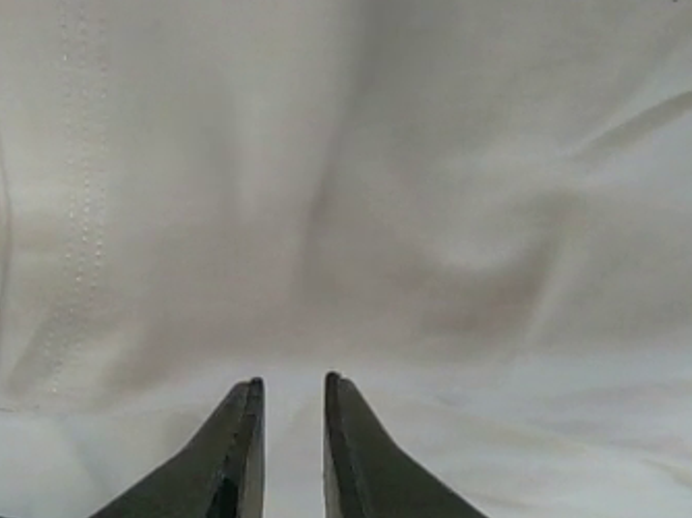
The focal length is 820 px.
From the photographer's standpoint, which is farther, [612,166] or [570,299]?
[570,299]

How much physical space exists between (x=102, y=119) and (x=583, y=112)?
0.300 feet

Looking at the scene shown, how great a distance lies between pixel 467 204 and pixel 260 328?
0.215 ft

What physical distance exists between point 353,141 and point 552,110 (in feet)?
0.12

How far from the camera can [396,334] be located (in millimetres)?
200

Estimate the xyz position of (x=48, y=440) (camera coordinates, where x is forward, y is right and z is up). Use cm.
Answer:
(25.8, -9.7, -5.9)

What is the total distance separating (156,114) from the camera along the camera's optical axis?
0.520 feet

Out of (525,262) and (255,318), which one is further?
(255,318)

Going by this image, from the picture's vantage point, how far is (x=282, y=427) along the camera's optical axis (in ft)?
0.77

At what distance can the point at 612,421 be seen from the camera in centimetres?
21.8

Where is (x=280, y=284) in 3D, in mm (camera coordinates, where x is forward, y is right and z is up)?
(192, -16, -6)

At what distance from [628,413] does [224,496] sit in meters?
0.15

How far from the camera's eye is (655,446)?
22.5cm

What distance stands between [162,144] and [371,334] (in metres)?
0.07

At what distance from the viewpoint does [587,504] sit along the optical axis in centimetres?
25.0

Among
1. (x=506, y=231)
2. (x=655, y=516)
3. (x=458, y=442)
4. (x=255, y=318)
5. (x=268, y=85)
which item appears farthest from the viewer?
(x=655, y=516)

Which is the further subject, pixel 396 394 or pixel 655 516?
pixel 655 516

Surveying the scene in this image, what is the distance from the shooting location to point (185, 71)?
15.1 centimetres

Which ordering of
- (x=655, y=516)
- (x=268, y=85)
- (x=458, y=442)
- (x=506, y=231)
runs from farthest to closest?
(x=655, y=516) → (x=458, y=442) → (x=506, y=231) → (x=268, y=85)

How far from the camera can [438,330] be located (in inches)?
7.75

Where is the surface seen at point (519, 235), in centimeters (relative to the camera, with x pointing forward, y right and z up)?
(17.2, 3.6, 0.5)

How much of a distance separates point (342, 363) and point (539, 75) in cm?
9.4

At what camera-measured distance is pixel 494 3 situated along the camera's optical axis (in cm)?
13.6
